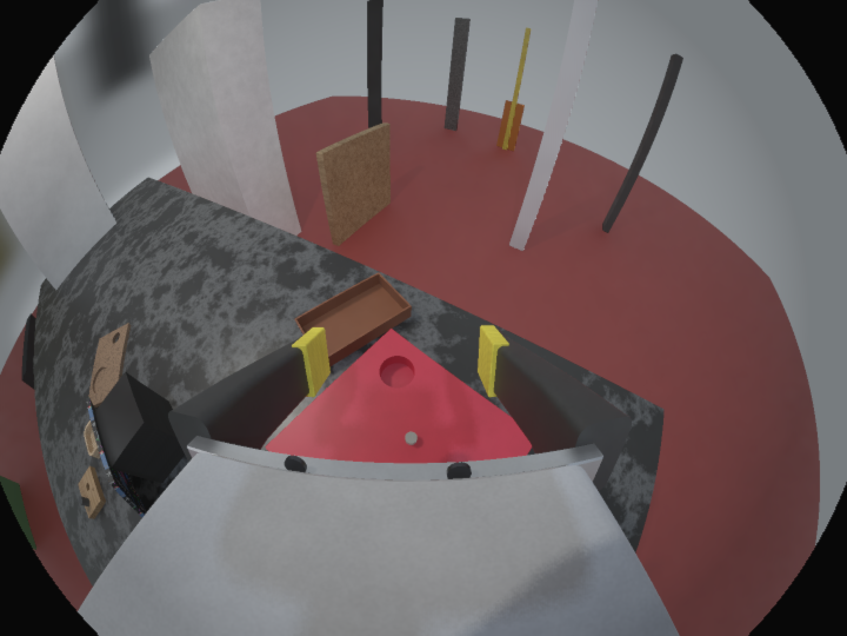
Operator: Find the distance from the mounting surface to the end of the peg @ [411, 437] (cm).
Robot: 0.8
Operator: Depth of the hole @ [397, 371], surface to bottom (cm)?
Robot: 1.6
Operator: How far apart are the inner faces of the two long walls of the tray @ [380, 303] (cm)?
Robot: 6.7
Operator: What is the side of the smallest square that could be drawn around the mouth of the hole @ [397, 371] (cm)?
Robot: 3.4
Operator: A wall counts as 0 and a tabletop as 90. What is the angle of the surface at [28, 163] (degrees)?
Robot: 0
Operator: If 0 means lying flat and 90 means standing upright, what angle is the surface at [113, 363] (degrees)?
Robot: 1
